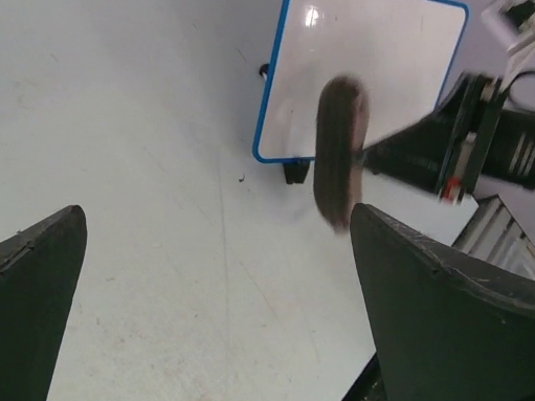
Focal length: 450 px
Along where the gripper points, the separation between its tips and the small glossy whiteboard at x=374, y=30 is 36.4 cm.
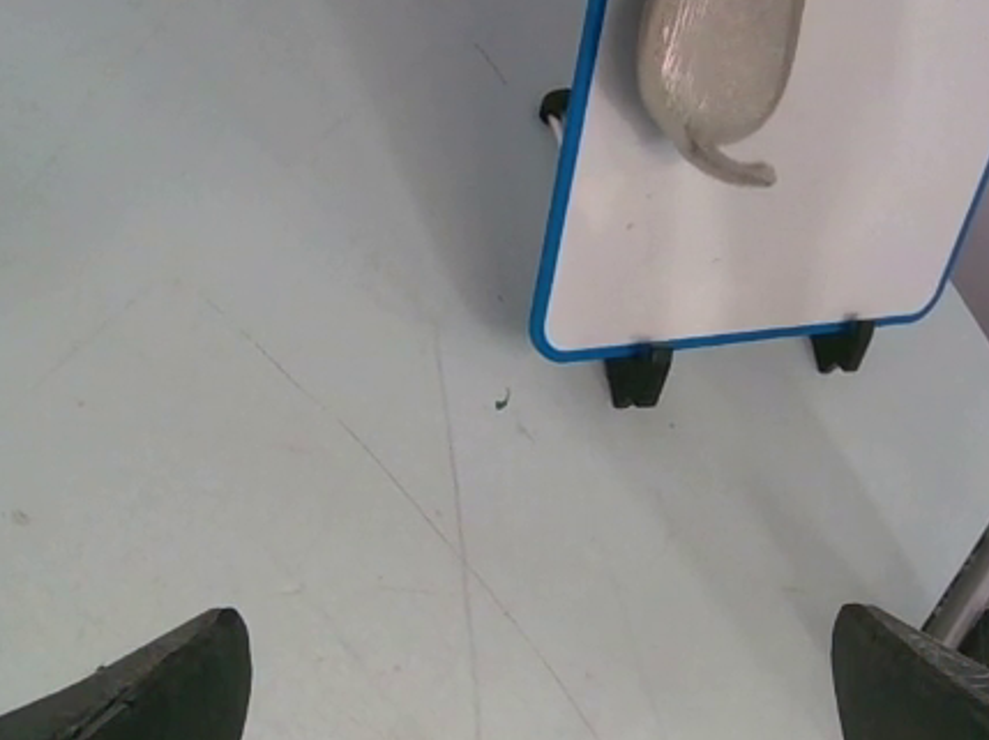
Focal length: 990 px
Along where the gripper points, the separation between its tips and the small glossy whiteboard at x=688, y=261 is 29.8 cm.
